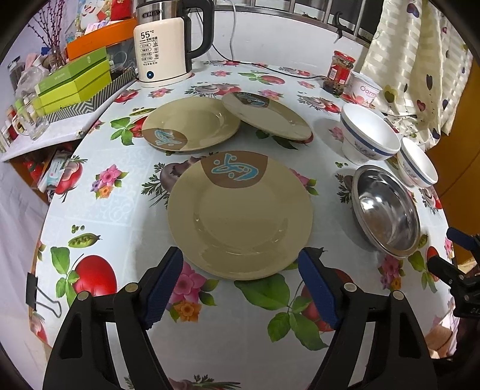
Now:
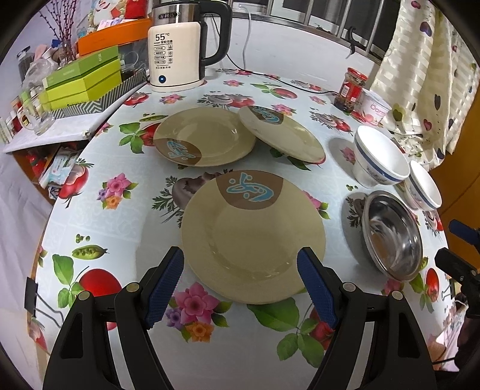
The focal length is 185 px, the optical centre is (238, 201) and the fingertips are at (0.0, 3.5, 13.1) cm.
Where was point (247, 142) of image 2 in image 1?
[232, 126]
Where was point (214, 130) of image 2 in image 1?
[199, 116]
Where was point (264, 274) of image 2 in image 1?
[251, 249]
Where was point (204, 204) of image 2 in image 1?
[189, 186]
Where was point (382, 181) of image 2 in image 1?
[372, 155]
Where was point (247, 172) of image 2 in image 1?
[231, 153]
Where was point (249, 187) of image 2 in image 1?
[234, 167]
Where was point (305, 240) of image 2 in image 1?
[293, 216]
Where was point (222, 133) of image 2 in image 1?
[207, 119]
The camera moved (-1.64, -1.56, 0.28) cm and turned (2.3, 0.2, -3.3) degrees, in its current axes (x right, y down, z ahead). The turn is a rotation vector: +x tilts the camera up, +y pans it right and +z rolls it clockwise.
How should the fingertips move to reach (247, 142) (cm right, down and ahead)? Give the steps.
Match in image 1: (232, 126)
Lens distortion: too large to triangulate
Depth ~ 24.7 cm
Right of the camera ~ 1.2 cm
Down from the camera ~ -8.1 cm
Offset = (right, down, depth) - fingertips = (1.2, -8.1, 24.7) - (0.0, 3.5, 13.1) = (1.2, -11.6, 11.6) cm
Between the fingers? no
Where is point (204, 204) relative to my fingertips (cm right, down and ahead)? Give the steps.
Match in image 1: (189, 186)
Lens distortion: too large to triangulate
Depth ~ 19.1 cm
Right of the camera = (x - centre x) * depth / focal length = (204 - 238) * 19.1 / 185 = -3.5 cm
Down from the camera = (y - centre y) * depth / focal length = (204 - 201) * 19.1 / 185 = 0.3 cm
Offset = (right, down, depth) - fingertips = (-3.5, 0.3, 19.1) - (0.0, 3.5, 13.1) = (-3.5, -3.2, 6.0) cm
Between the fingers? no
